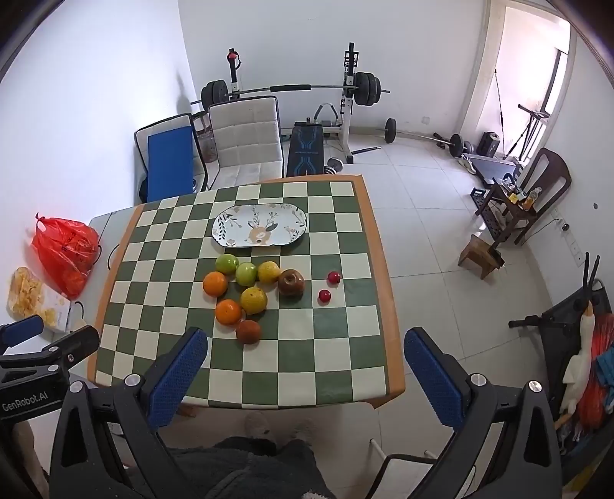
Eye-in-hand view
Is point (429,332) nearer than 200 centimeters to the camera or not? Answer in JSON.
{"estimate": true}
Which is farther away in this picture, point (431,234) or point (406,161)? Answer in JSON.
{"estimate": "point (406,161)"}
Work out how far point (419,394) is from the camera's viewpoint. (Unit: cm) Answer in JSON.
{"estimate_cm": 103}
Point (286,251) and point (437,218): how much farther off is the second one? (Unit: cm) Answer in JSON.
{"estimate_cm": 106}
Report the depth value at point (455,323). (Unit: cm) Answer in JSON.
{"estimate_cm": 125}
